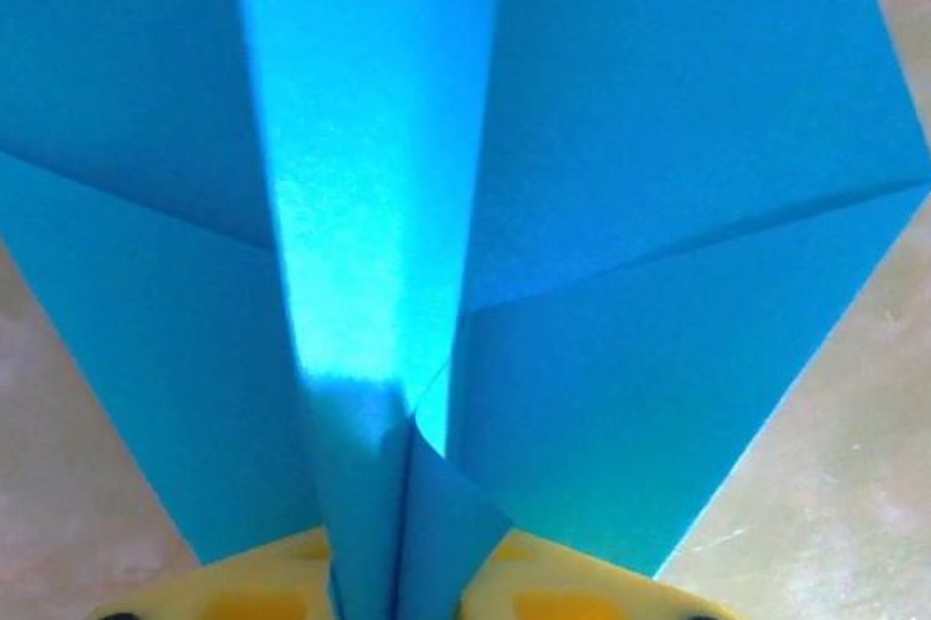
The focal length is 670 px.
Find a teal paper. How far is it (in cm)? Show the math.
Pixel: (433, 222)
Edges: (41, 301), (847, 301)
Apparent size = 847 − 41 = 806 px
Real size ≈ 9.3 cm
Depth = focal length × real size ÷ apparent size = 670 × 9.3 ÷ 806 = 7.7 cm
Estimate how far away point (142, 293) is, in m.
0.075
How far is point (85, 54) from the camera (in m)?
0.071
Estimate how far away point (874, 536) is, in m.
0.103
